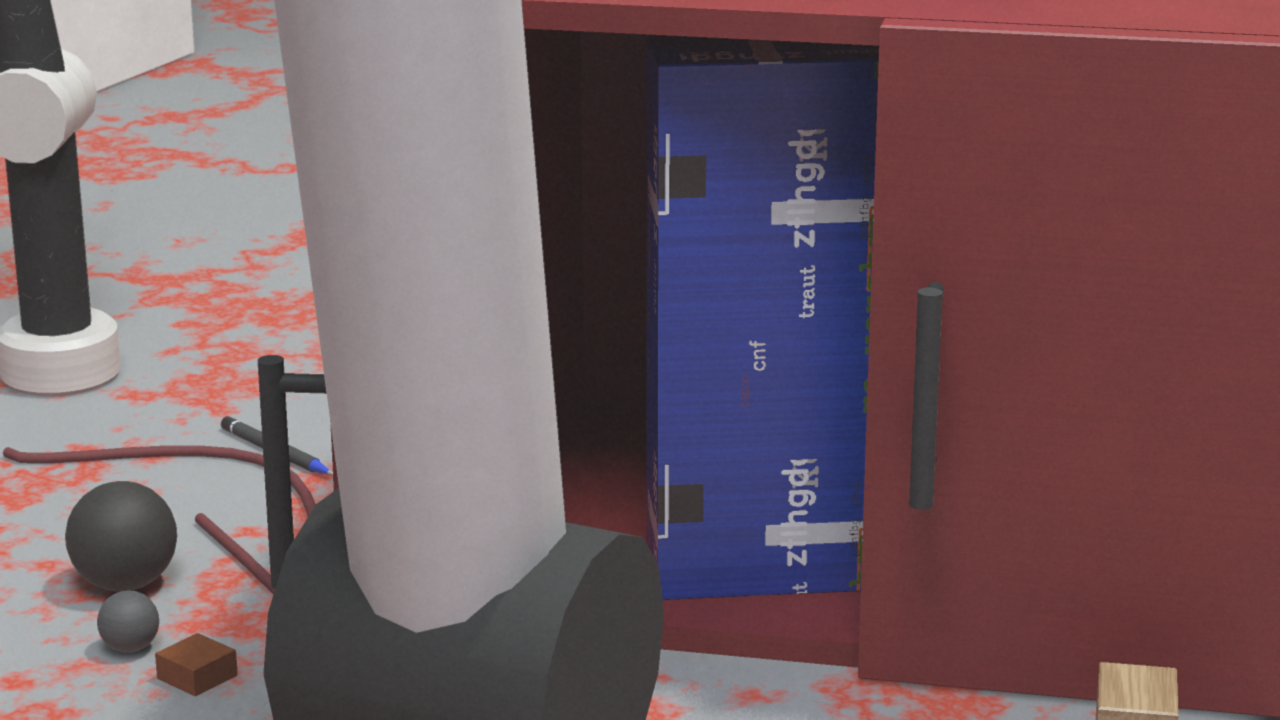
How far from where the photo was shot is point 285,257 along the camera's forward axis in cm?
180.6

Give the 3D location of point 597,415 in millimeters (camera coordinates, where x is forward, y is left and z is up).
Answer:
(1507, 25, -33)

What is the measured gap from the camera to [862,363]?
124.8cm

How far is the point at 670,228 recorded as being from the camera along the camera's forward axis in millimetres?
1213

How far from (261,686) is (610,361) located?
14.10 inches

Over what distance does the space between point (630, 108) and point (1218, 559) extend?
0.451 meters

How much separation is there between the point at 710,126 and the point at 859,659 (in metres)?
0.265

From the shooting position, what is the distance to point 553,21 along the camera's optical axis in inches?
45.57

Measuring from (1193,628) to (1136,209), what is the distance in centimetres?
20.6

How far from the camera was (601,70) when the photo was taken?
1444 mm

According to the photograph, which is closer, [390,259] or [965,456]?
[390,259]

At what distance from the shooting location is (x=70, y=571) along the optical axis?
4.416 ft

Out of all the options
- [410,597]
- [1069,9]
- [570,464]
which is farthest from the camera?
[570,464]

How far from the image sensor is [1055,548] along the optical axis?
1.187m

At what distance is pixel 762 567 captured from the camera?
1.284m

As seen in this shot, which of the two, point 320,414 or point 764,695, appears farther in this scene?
point 320,414

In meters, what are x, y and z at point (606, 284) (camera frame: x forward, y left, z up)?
(1.491, 0.019, 0.044)
